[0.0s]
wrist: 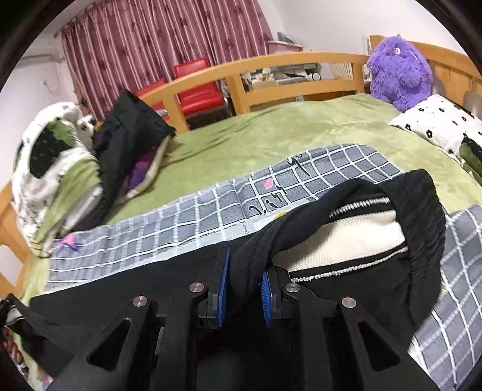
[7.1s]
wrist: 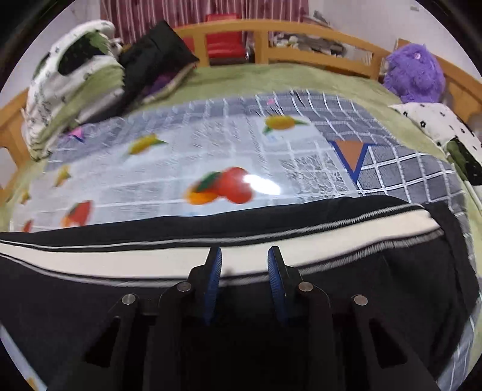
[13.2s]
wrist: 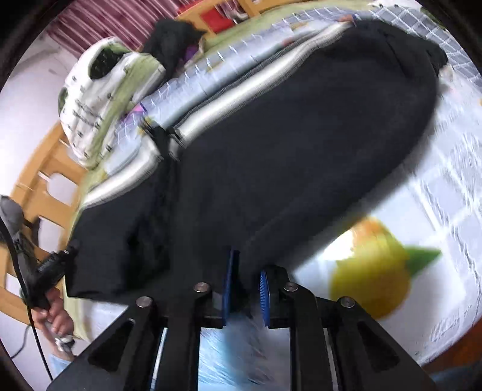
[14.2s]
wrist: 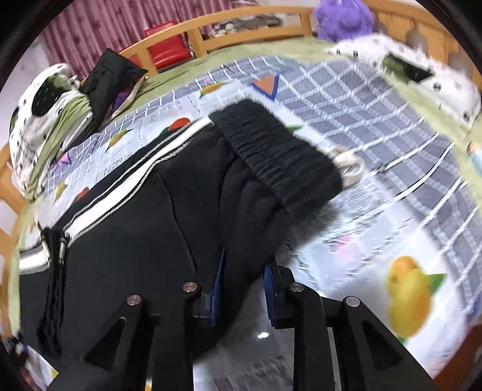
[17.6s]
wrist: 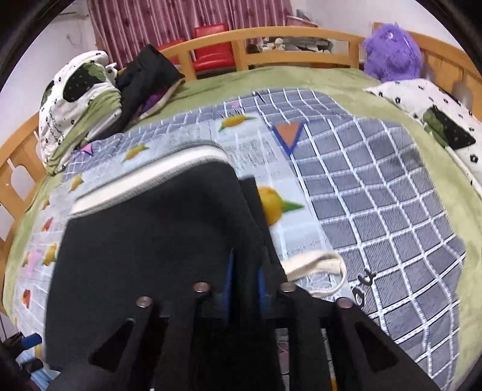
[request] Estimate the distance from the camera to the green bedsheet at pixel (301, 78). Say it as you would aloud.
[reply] Sixty-three centimetres
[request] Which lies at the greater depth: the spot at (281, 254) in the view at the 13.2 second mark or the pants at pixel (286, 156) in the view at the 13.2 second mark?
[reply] The pants at pixel (286, 156) in the view at the 13.2 second mark
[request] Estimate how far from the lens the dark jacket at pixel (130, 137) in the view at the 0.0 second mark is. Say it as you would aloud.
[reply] Forty-three centimetres
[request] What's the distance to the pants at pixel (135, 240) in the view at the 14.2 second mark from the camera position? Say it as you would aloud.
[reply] Fifteen centimetres
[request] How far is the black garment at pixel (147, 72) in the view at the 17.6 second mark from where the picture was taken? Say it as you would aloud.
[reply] Fifty-one centimetres
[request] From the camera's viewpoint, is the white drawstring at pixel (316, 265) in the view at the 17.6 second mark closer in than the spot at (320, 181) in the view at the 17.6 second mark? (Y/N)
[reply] Y
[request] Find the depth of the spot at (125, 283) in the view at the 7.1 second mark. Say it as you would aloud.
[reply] Thirteen centimetres
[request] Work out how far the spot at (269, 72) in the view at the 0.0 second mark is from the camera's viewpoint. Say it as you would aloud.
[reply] One hundred twenty-nine centimetres
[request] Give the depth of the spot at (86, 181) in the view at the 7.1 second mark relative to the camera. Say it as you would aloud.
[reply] Twenty-five centimetres
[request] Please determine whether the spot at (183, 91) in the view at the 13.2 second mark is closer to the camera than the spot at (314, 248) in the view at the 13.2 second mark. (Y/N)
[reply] N
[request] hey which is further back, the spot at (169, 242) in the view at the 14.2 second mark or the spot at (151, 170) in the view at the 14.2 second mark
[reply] The spot at (151, 170) in the view at the 14.2 second mark
